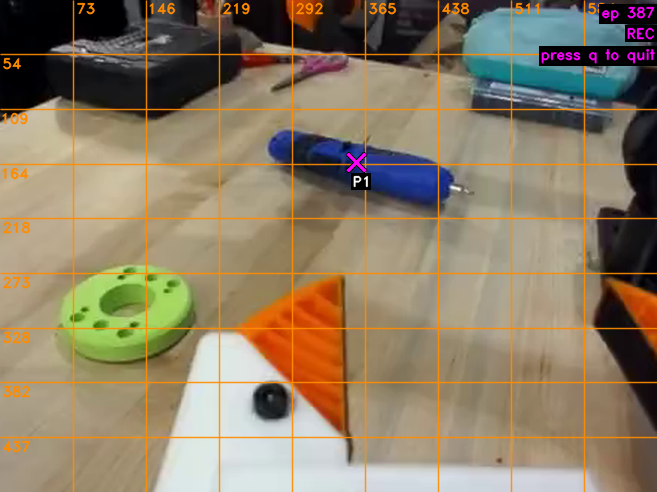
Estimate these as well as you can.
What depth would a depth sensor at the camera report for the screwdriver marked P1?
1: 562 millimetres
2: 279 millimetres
1
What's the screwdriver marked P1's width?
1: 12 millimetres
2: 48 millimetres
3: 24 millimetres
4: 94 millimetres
2
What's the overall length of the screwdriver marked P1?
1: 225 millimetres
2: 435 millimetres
1
